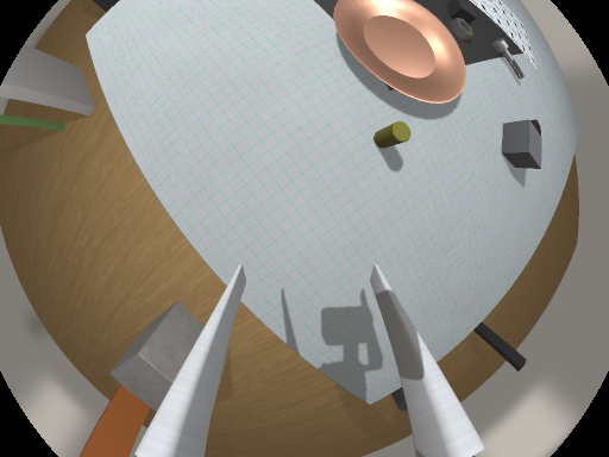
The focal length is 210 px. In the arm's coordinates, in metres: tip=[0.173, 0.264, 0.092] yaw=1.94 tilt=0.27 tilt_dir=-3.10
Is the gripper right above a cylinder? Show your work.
Cylinder: at (393, 135)
Spot straight below the gripper: (298, 236)
Gap right in the image ≈ 0.071 m
Gap up in the image ≈ 0.090 m
Image right, in the arm's axes = (cos(yaw), sin(yaw)) = (cos(1.94), sin(1.94)) = (-0.361, 0.933)
Image up, in the arm's axes = (-sin(yaw), cos(yaw)) = (-0.933, -0.361)
Move = gap right × image right + gap up × image up = 0.071 × (-0.361, 0.933) + 0.090 × (-0.933, -0.361) = (-0.110, 0.034) m
Target = tip + move = (0.173, 0.264) + (-0.110, 0.034) = (0.063, 0.298) m
Length of the move = √((-0.110)² + 0.034²) = 0.115 m
Lined up (within 0.02 m)? 0.115 ≥ 0.02, so no
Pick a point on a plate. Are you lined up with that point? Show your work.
Plate: at (403, 47)
Spot straight below the gripper: (298, 236)
Gap right in the image ≈ 0.116 m
Gap up in the image ≈ 0.215 m
Image right, in the arm's axes = (cos(yaw), sin(yaw)) = (cos(1.94), sin(1.94)) = (-0.361, 0.933)
Image up, in the arm's axes = (-sin(yaw), cos(yaw)) = (-0.933, -0.361)
Move = gap right × image right + gap up × image up = 0.116 × (-0.361, 0.933) + 0.215 × (-0.933, -0.361) = (-0.242, 0.031) m
Target = tip + move = (0.173, 0.264) + (-0.242, 0.031) = (-0.069, 0.295) m
Length of the move = √((-0.242)² + 0.031²) = 0.244 m
Lined up (within 0.02 m)? 0.244 ≥ 0.02, so no
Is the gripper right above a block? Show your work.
Block: at (519, 146)
Spot straight below the gripper: (298, 236)
Gap right in the image ≈ 0.293 m
Gap up in the image ≈ 0.123 m
Image right, in the arm's axes = (cos(yaw), sin(yaw)) = (cos(1.94), sin(1.94)) = (-0.361, 0.933)
Image up, in the arm's axes = (-sin(yaw), cos(yaw)) = (-0.933, -0.361)
Move = gap right × image right + gap up × image up = 0.293 × (-0.361, 0.933) + 0.123 × (-0.933, -0.361) = (-0.221, 0.229) m
Target = tip + move = (0.173, 0.264) + (-0.221, 0.229) = (-0.048, 0.493) m
Length of the move = √((-0.221)² + 0.229²) = 0.318 m
Lined up (within 0.02 m)? 0.318 ≥ 0.02, so no
